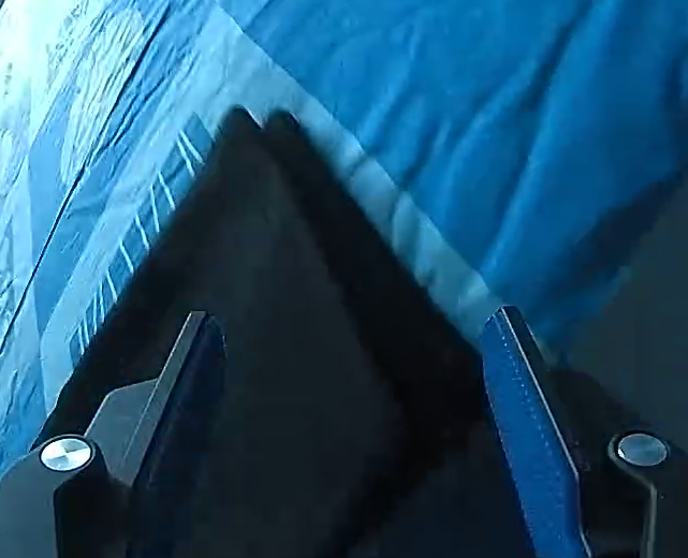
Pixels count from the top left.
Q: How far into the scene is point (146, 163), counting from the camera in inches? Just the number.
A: 12.4
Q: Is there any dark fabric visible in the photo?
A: Yes, dark fabric is visible in the photo.
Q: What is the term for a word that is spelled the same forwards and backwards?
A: Such a word is called a palindrome.
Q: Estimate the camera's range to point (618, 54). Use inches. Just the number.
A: 5.5
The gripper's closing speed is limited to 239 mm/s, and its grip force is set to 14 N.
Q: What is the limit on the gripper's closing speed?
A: 239 mm/s
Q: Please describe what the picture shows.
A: The picture shows the two jaws of a gripper above a dark piece of folded fabric lying on a blue patterned sheet.
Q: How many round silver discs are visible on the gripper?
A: There are two round silver discs visible on the gripper.
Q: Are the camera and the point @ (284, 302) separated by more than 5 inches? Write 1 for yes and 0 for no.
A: 1
